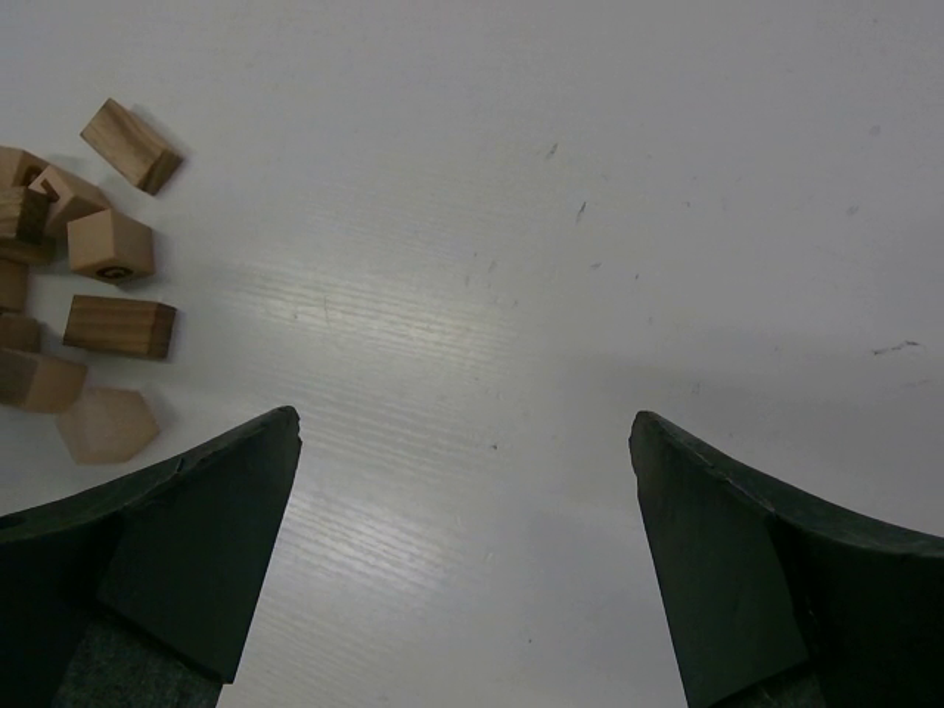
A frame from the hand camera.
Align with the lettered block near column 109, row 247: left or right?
left
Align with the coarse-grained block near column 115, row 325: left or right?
left
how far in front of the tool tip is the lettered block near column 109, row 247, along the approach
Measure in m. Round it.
0.16 m
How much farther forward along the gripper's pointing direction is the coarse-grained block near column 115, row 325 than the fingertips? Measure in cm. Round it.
13 cm
